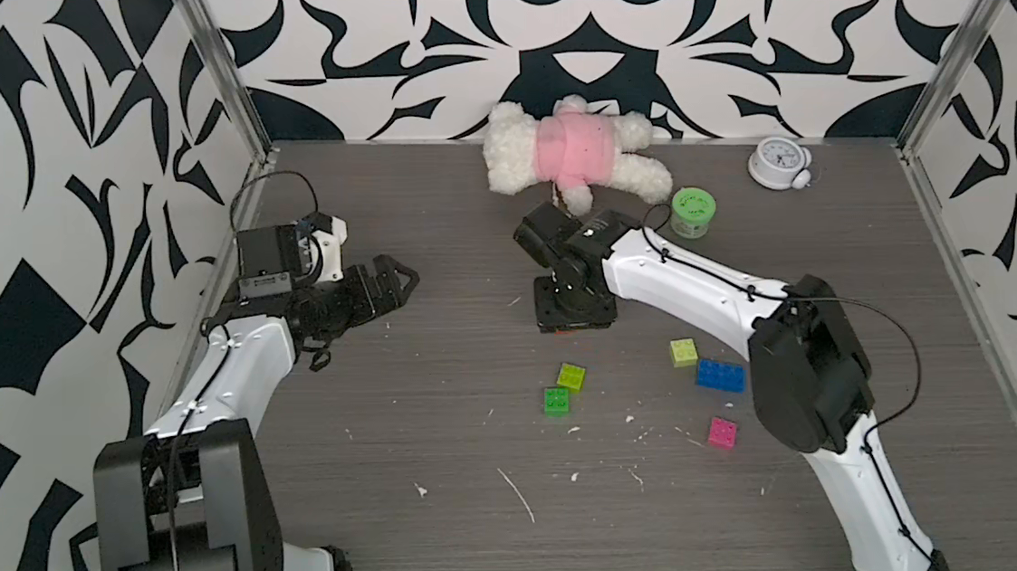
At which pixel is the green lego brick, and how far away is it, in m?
(557, 398), 0.909 m
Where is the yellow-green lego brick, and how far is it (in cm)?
(684, 351), 95.6 cm
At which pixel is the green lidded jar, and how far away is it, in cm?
(695, 209), 107.7 cm
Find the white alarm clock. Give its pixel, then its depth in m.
(779, 161), 1.163 m
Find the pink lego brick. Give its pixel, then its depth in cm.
(724, 433), 88.0 cm
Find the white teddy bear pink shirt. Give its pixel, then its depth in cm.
(574, 148), 109.9 cm
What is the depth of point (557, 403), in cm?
90.7
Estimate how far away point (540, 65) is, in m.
1.16
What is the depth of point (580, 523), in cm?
83.1
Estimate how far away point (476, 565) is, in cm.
80.0
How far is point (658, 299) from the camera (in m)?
0.66
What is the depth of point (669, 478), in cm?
86.3
